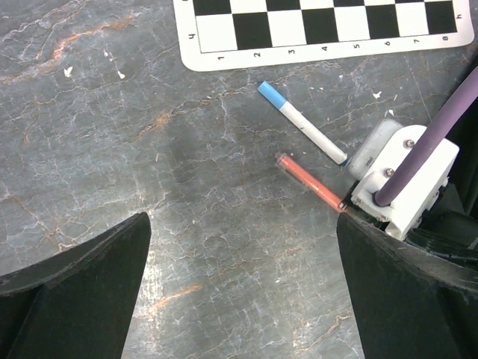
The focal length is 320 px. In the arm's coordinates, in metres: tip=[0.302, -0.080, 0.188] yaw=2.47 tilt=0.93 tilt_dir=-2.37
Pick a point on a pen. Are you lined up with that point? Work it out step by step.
Pen: at (310, 182)
Spot straight below the gripper: (216, 206)
Error right in the picture: about 0.095 m
Error up in the picture: about 0.023 m
Picture right, in the arm's axes = (cos(yaw), sin(yaw)) = (cos(2.47), sin(2.47)) = (-0.783, 0.622)
Picture up, in the arm's axes = (-sin(yaw), cos(yaw)) = (-0.622, -0.783)
Move = error right * picture right + error up * picture up = 0.095 * (-0.783, 0.622) + 0.023 * (-0.622, -0.783) = (-0.089, 0.041) m
New position = tip + move = (0.302, -0.080) + (-0.089, 0.041) = (0.213, -0.039) m
Distance to move = sqrt((-0.089)^2 + 0.041^2) = 0.098 m
Lined up (within 0.02 m)? 0.098 >= 0.02, so no
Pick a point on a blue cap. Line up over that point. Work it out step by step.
Blue cap: at (272, 94)
Spot straight below the gripper: (216, 206)
Error right in the picture: about 0.056 m
Error up in the picture: about 0.111 m
Picture right, in the arm's axes = (cos(yaw), sin(yaw)) = (cos(2.47), sin(2.47)) = (-0.783, 0.622)
Picture up, in the arm's axes = (-sin(yaw), cos(yaw)) = (-0.622, -0.783)
Move = error right * picture right + error up * picture up = 0.056 * (-0.783, 0.622) + 0.111 * (-0.622, -0.783) = (-0.113, -0.052) m
New position = tip + move = (0.302, -0.080) + (-0.113, -0.052) = (0.189, -0.132) m
Distance to move = sqrt((-0.113)^2 + (-0.052)^2) = 0.124 m
Lined up before moving (within 0.02 m)? 0.124 >= 0.02, so no
